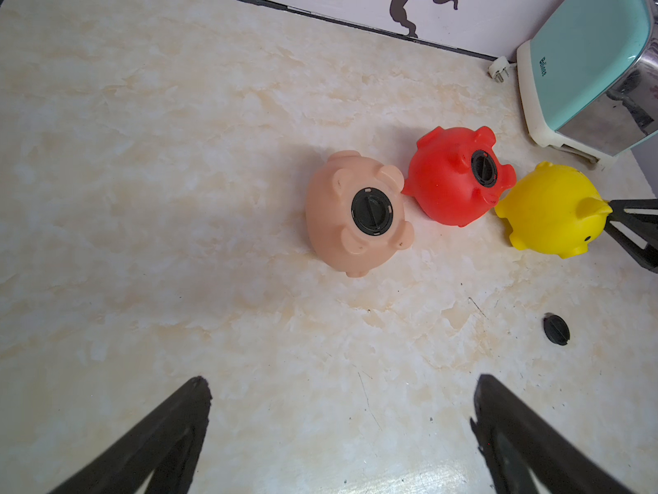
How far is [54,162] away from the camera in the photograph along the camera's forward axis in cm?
29.9

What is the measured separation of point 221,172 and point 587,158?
2.147 ft

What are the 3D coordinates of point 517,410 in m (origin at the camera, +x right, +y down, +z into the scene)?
(0.053, 0.043, 0.076)

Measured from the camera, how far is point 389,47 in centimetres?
49.0

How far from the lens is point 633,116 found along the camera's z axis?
0.418 metres

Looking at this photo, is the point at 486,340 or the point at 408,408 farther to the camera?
the point at 486,340

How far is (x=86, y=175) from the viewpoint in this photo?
0.990ft

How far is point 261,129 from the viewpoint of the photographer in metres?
0.370

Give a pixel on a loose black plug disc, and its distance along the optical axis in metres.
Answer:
(556,329), 0.372 metres

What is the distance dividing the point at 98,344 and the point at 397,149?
41.3 centimetres

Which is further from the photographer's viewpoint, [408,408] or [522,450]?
[408,408]

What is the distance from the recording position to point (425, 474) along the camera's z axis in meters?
0.285

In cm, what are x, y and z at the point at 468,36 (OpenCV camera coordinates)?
(29.7, -41.7, 55.7)

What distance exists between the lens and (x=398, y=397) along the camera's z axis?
11.89 inches

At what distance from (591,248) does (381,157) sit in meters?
0.386

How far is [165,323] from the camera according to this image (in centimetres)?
27.6

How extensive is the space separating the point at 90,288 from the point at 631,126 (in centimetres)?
78.1

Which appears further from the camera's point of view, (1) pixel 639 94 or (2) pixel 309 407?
(1) pixel 639 94
